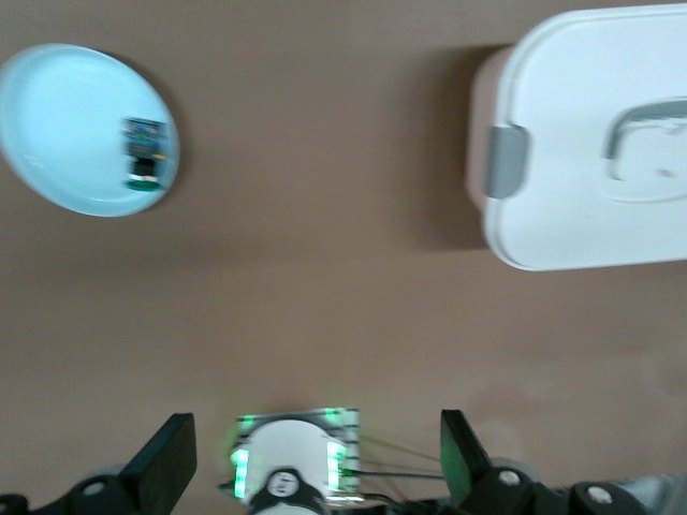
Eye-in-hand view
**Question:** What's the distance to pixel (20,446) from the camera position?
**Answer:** 66.8 cm.

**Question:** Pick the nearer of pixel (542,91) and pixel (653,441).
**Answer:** Pixel (542,91).

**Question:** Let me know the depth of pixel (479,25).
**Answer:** 46.4 cm.

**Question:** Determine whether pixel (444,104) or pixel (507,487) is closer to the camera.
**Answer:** Pixel (507,487).

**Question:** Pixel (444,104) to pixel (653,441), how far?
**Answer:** 78.8 cm.

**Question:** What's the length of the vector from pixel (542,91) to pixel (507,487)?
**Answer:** 35.0 cm.

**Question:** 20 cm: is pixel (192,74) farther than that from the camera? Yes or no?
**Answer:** Yes.

